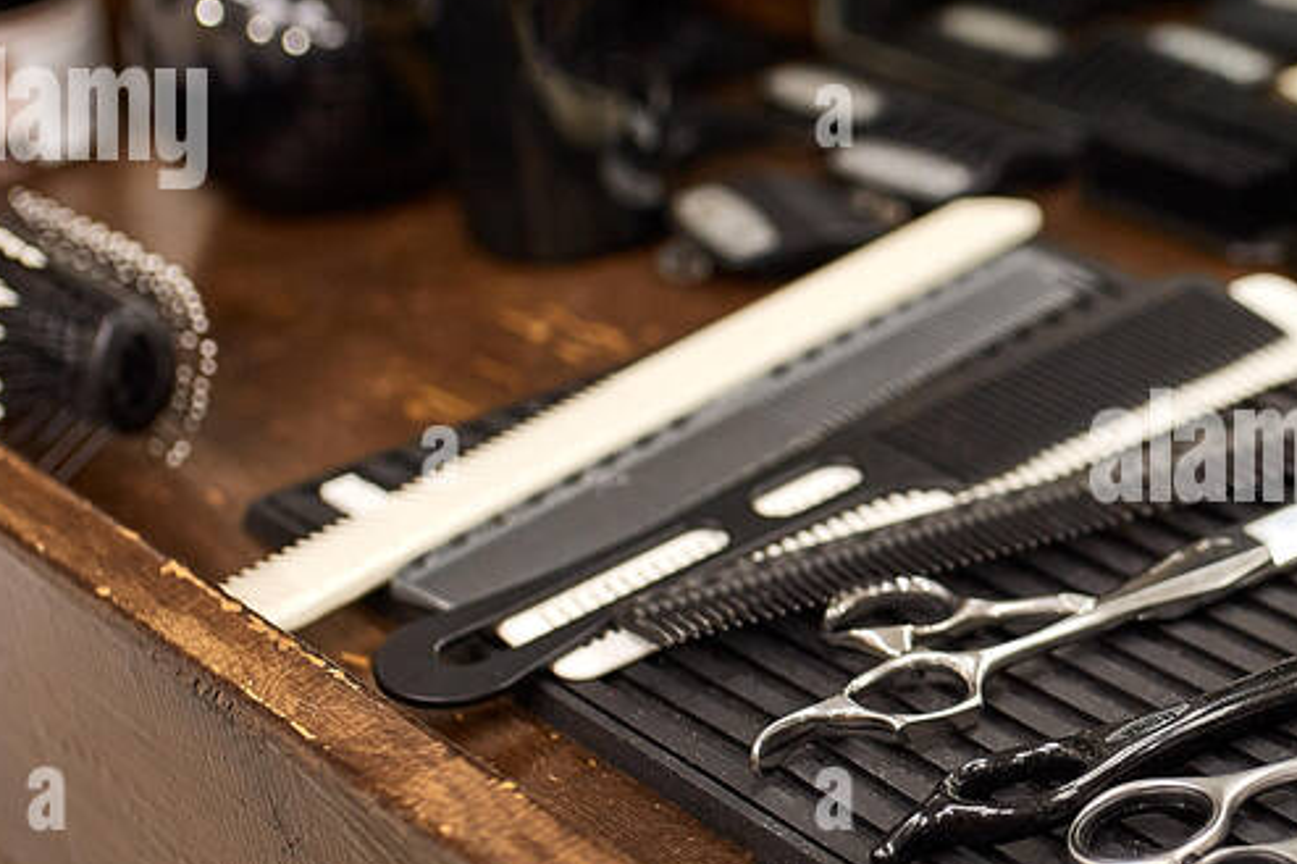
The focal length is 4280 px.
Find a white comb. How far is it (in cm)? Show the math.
Position in the image: (628, 410)
Edges: (240, 602), (1025, 200)
Apparent size = sqrt((1025 - 240)^2 + (602 - 200)^2) = 882 px
Actual size: about 17.8 cm
Distance = focal length * actual size / apparent size = 4280 * 17.8 / 882 = 86.4 cm
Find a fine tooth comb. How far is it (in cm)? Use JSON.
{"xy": [904, 471], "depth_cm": 83.0}
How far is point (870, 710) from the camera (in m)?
0.75
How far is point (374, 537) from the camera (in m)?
0.82
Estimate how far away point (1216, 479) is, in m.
0.82
